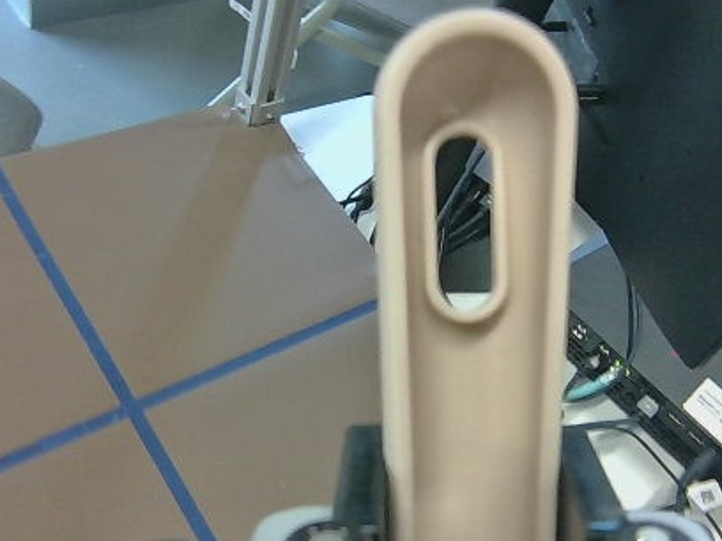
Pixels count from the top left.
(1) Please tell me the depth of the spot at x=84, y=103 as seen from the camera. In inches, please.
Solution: 69.7
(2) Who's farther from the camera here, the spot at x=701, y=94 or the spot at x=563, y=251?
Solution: spot at x=701, y=94
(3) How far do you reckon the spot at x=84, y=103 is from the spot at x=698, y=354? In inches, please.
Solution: 59.6
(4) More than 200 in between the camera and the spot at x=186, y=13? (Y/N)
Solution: N
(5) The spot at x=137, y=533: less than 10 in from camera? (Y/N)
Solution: N
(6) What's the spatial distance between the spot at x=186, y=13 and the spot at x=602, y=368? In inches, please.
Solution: 66.6
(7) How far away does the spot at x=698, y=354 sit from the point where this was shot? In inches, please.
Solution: 22.4
